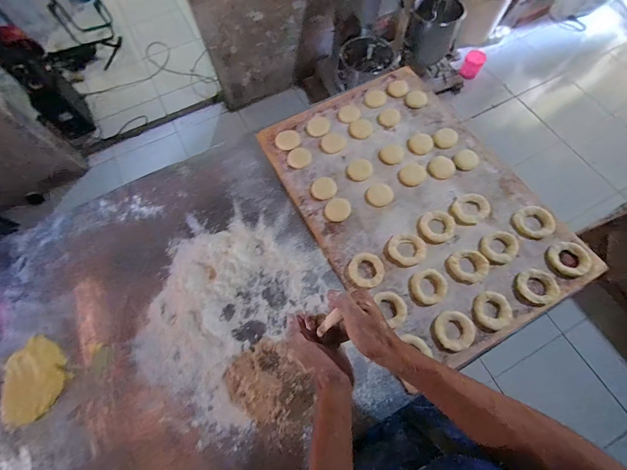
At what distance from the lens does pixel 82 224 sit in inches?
24.07

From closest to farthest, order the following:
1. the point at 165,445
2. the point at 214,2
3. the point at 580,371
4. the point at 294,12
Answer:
the point at 165,445, the point at 580,371, the point at 214,2, the point at 294,12

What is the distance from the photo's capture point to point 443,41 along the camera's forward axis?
168.3cm

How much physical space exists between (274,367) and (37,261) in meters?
0.515

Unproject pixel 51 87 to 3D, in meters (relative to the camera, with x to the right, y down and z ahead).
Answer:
(-1.520, -0.855, 1.703)

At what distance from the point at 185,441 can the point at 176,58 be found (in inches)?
93.77

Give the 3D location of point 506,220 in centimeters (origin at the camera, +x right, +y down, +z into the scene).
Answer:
(37.2, -2.7, 56.7)

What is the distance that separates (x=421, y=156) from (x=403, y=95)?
189 millimetres

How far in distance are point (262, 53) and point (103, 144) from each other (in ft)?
3.752

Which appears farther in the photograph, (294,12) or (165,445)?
(294,12)

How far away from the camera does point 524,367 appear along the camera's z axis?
4.726 feet

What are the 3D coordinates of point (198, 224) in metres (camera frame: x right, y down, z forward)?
(-0.236, -0.021, 0.603)

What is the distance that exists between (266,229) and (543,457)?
1.638 ft

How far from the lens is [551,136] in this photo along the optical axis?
1706mm

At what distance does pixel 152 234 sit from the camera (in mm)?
606

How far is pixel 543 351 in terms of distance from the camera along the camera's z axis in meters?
1.391

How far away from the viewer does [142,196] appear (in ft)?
2.076

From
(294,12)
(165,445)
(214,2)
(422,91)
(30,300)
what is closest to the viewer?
(165,445)

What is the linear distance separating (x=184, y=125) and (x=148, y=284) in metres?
1.654

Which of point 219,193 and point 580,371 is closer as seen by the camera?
point 219,193

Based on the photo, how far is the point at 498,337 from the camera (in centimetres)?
48.2

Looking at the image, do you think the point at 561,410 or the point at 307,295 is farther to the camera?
the point at 561,410

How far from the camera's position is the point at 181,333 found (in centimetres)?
52.0
